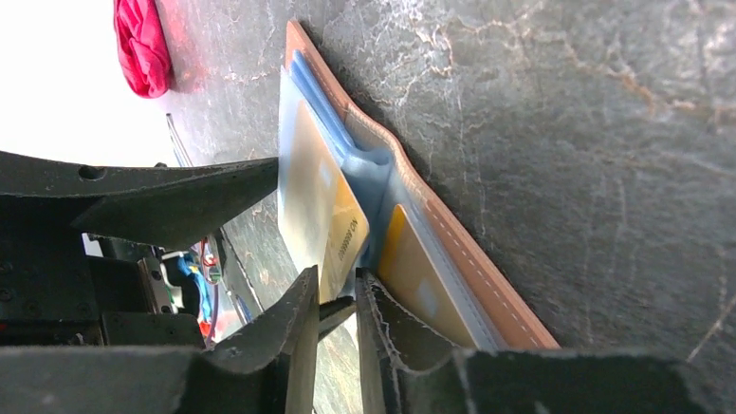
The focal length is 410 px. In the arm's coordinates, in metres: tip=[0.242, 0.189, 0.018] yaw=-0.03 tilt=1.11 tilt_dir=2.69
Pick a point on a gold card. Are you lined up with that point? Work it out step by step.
Gold card: at (322, 222)
Where the gripper would land if lowered straight down: (337, 275)
Error right in the image ≈ -0.012 m
Error up in the image ≈ 0.016 m
Image right, in the arm's axes = (cos(yaw), sin(yaw)) = (cos(-0.03), sin(-0.03)) = (1.000, -0.030)
Image up, in the arm's axes = (-sin(yaw), cos(yaw)) = (0.030, 1.000)
Move = error right * image right + error up * image up = -0.012 * (1.000, -0.030) + 0.016 * (0.030, 1.000) = (-0.012, 0.016) m
Target = tip + move = (0.242, 0.189) + (-0.012, 0.016) = (0.230, 0.205) m
Length of the move = sqrt((-0.012)^2 + 0.016^2) = 0.02000 m
Lined up (within 0.02 m)? 0.02000 >= 0.02, so no
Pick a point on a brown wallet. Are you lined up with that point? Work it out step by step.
Brown wallet: at (523, 331)
Where the gripper would land if lowered straight down: (337, 275)
Error right in the image ≈ 0.067 m
Error up in the image ≈ 0.025 m, ignoring height (the point only appears below the landing spot because of the viewpoint)
Image right, in the arm's axes = (cos(yaw), sin(yaw)) = (cos(-0.03), sin(-0.03)) = (1.000, -0.030)
Image up, in the arm's axes = (-sin(yaw), cos(yaw)) = (0.030, 1.000)
Move = error right * image right + error up * image up = 0.067 * (1.000, -0.030) + 0.025 * (0.030, 1.000) = (0.068, 0.023) m
Target = tip + move = (0.242, 0.189) + (0.068, 0.023) = (0.310, 0.212) m
Length of the move = sqrt(0.068^2 + 0.023^2) = 0.072 m
Lined up (within 0.02 m)? 0.072 >= 0.02, so no
